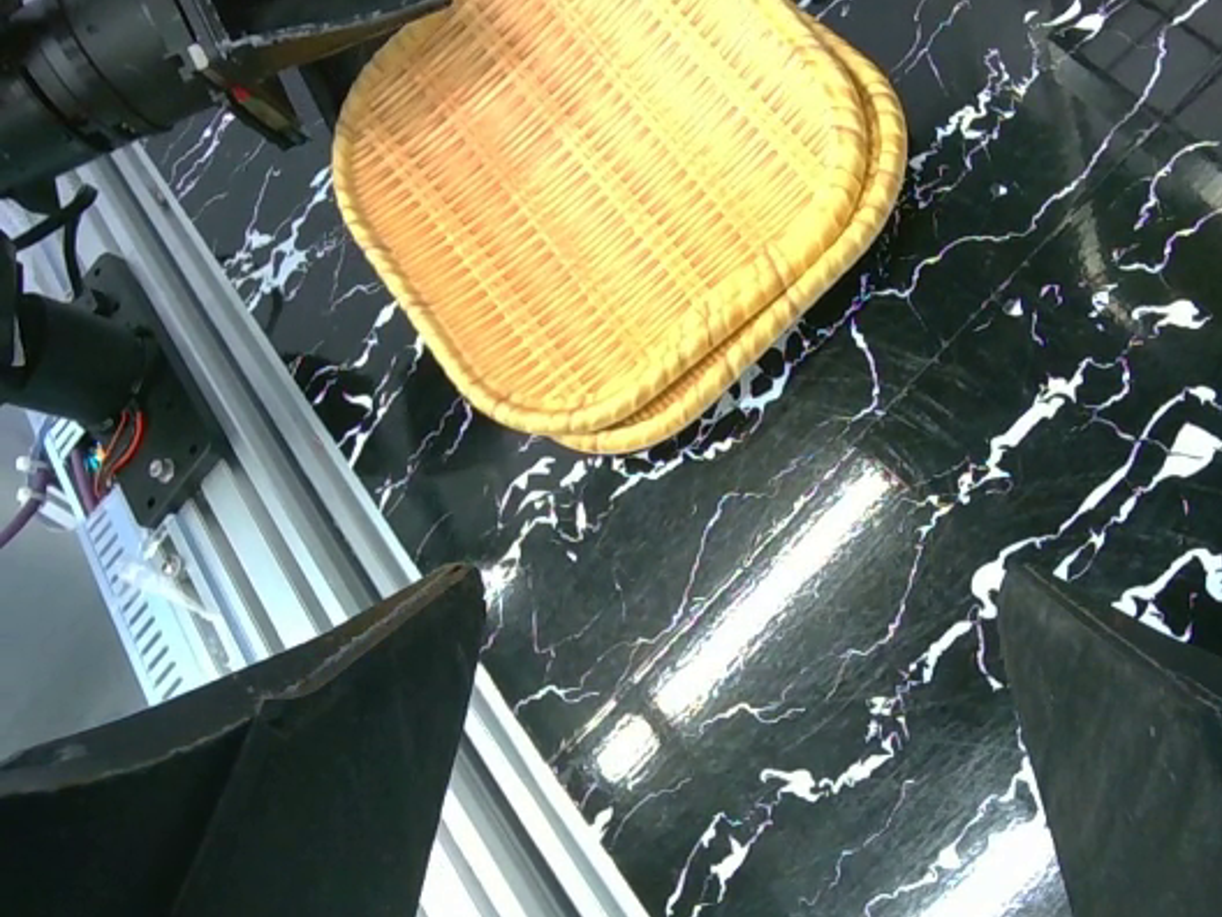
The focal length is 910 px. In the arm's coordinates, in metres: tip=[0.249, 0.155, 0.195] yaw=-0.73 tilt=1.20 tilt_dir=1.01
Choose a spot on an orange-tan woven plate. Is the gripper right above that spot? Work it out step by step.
Orange-tan woven plate: at (598, 158)
Going straight down, the gripper lands at: (957, 667)
Error right in the picture ≈ -0.129 m
Error up in the picture ≈ 0.213 m
Picture right, in the arm's axes = (cos(yaw), sin(yaw)) = (cos(-0.73), sin(-0.73)) = (0.745, -0.667)
Picture up, in the arm's axes = (-sin(yaw), cos(yaw)) = (0.667, 0.745)
Move = error right · picture right + error up · picture up = -0.129 · (0.745, -0.667) + 0.213 · (0.667, 0.745) = (0.046, 0.245) m
Target = tip + move = (0.249, 0.155) + (0.046, 0.245) = (0.295, 0.400) m
Distance to move = √(0.046² + 0.245²) = 0.249 m
Lined up (within 0.02 m)? 0.249 ≥ 0.02, so no
